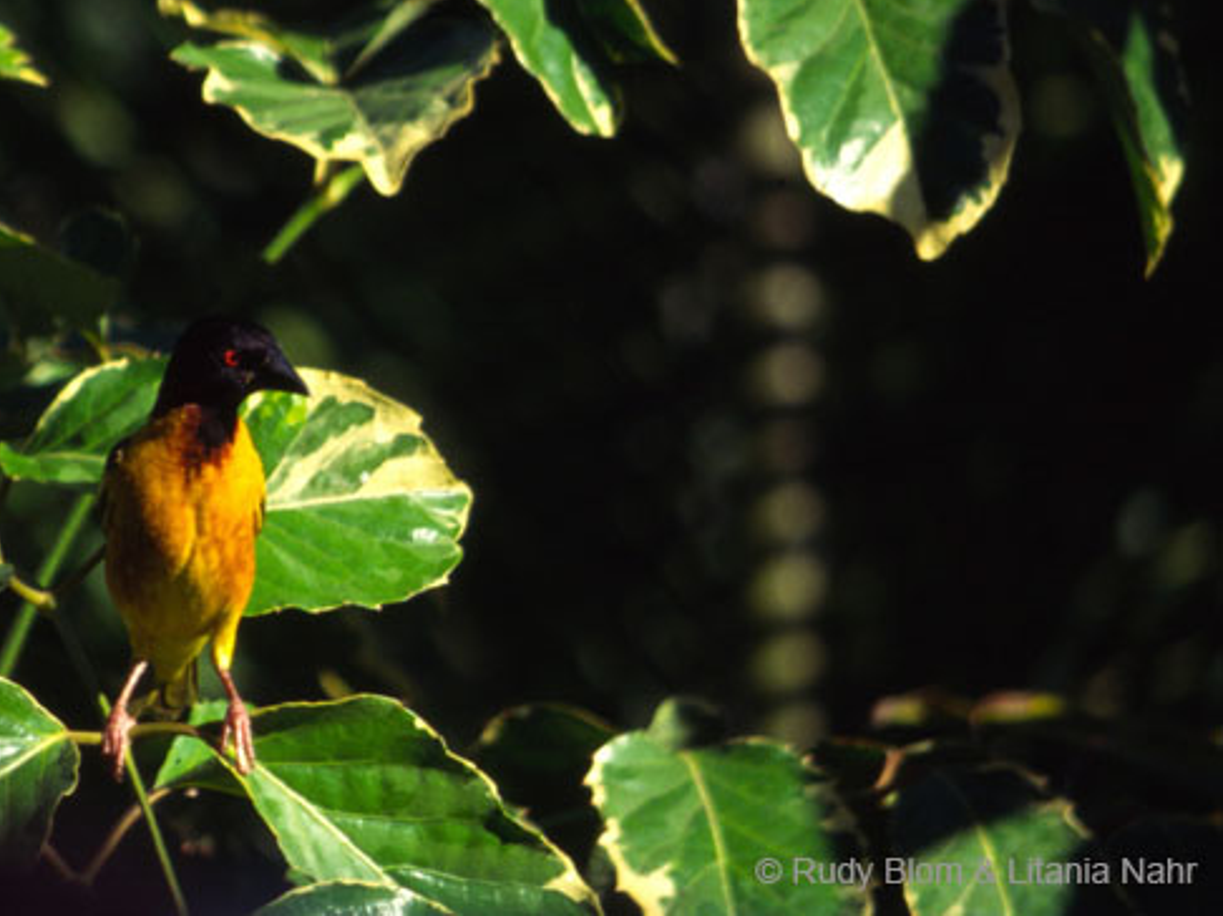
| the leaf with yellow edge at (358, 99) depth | 640 mm |
